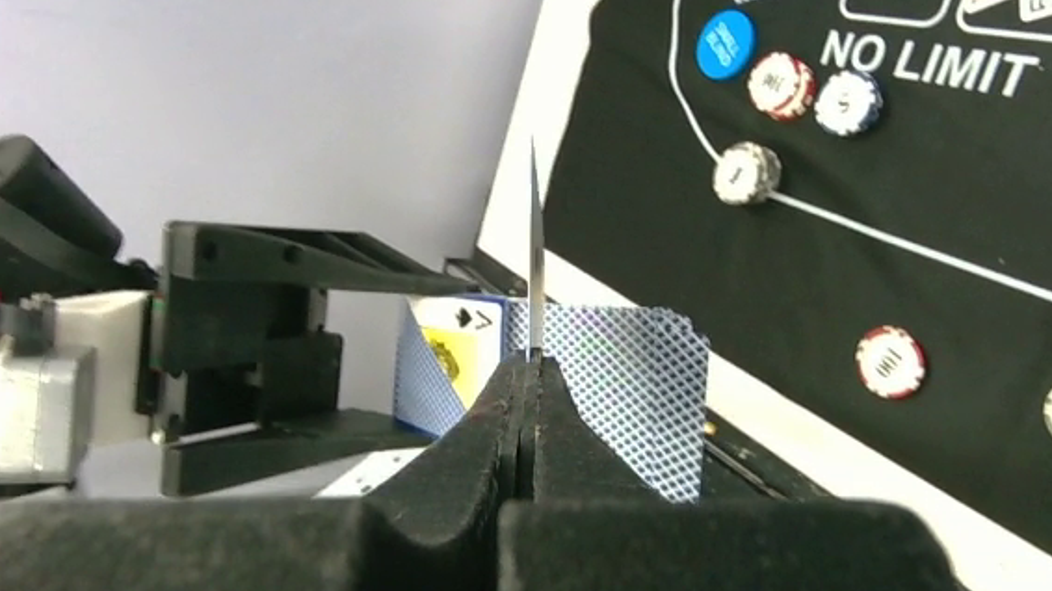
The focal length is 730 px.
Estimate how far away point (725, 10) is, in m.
0.55
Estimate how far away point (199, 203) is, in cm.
65.9
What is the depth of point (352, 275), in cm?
31.4
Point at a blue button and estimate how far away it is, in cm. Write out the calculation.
Position in the image: (727, 41)
Edges: (726, 10), (726, 77)
Size in pixels = 77 - 10 = 67 px
Real size ≈ 5.1 cm
Depth = focal length · real size / size in pixels = 730 · 5.1 / 67 = 55.6 cm
